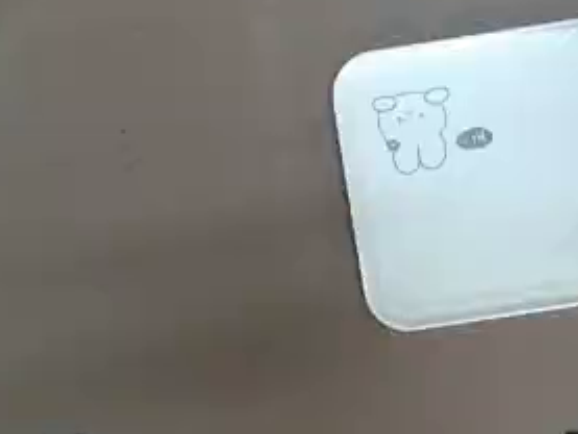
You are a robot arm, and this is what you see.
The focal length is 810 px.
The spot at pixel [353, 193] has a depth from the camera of 0.633 m.
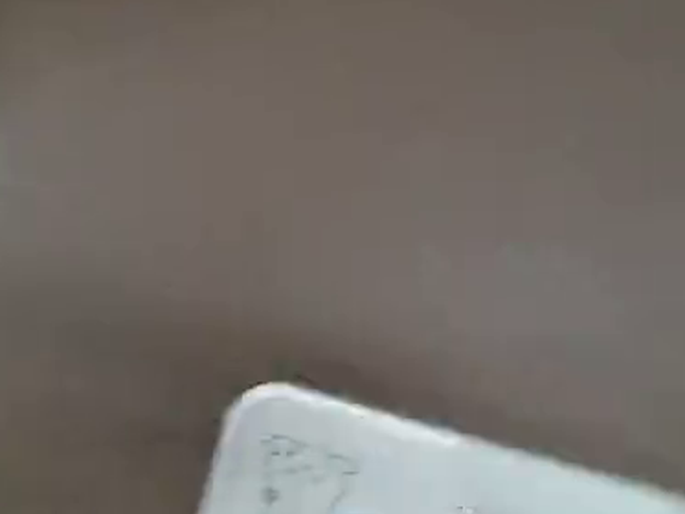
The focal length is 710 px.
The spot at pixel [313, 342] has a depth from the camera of 0.471 m.
